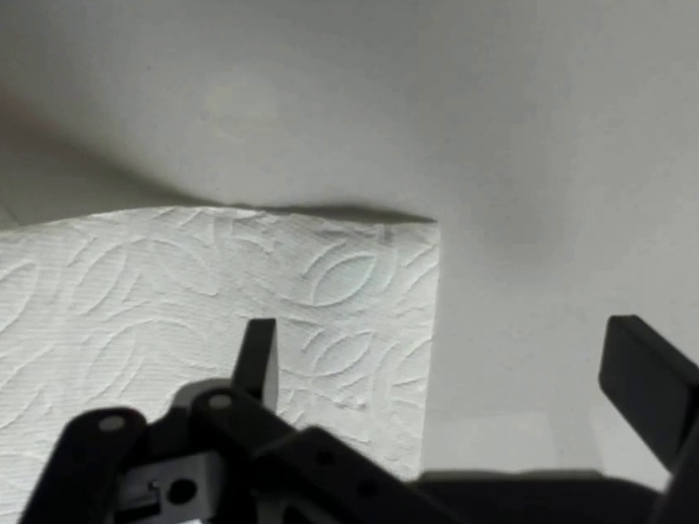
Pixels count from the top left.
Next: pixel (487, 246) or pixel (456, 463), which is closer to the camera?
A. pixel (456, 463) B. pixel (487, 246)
B
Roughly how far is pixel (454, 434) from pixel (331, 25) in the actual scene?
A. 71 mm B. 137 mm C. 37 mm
B
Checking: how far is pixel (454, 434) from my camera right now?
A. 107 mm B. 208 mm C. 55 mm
B
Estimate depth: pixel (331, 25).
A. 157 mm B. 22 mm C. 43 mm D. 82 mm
A
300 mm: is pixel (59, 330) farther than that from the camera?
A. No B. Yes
A
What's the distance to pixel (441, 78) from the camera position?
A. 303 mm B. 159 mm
B
